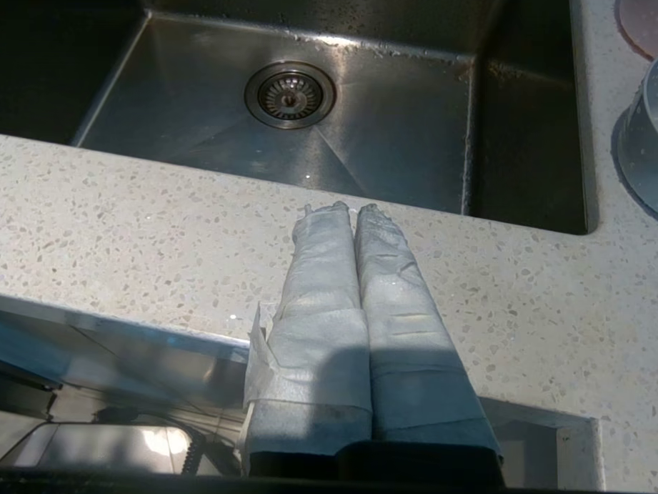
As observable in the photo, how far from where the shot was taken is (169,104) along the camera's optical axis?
1.919ft

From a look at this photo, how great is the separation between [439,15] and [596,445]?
54.1 centimetres

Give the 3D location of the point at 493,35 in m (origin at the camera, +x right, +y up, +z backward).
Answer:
(0.207, 0.268, -0.588)

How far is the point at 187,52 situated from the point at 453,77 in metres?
0.36

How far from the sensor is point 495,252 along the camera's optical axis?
25.5 cm

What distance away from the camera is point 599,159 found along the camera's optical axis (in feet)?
0.94

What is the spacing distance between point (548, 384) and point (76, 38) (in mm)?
582

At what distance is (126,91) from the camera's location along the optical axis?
1.944 feet

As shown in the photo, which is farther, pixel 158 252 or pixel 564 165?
pixel 564 165

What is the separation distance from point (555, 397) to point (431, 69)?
0.51 meters

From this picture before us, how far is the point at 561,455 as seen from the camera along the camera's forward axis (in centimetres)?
23.8

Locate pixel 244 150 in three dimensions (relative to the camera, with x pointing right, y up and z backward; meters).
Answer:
(-0.104, 0.118, -0.558)

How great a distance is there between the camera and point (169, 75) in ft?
1.99

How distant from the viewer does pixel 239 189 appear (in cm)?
26.7

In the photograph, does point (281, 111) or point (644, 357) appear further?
point (281, 111)

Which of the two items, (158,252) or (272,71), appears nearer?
(158,252)

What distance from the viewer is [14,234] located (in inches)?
9.82

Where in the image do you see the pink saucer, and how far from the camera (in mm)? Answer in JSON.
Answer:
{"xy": [636, 24], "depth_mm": 326}
